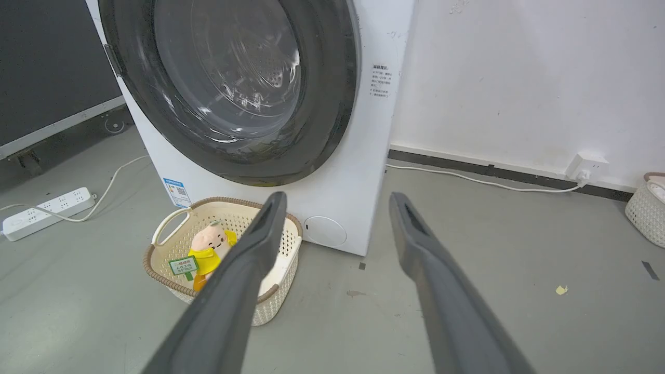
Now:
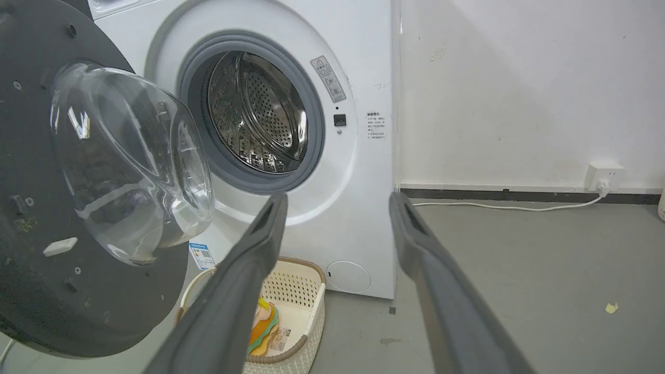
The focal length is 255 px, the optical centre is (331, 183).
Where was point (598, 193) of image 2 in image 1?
[577, 182]
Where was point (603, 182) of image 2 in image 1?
[585, 173]
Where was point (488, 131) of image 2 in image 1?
[490, 103]
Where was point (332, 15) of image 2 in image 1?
out of view
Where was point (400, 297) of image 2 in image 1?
[371, 255]
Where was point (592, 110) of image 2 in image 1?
[596, 100]
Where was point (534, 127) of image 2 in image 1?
[536, 107]
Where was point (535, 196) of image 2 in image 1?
[517, 176]
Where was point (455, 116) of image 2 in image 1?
[460, 81]
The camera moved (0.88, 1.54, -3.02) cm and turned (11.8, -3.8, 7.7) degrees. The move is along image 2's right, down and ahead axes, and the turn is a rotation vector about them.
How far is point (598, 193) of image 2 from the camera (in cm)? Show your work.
In image 1: (577, 182)
Lens distortion: too large to triangulate
Estimated depth ≈ 84.3 cm
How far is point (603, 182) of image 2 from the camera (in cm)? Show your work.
In image 1: (585, 173)
Lens distortion: too large to triangulate
Estimated depth ≈ 81.4 cm
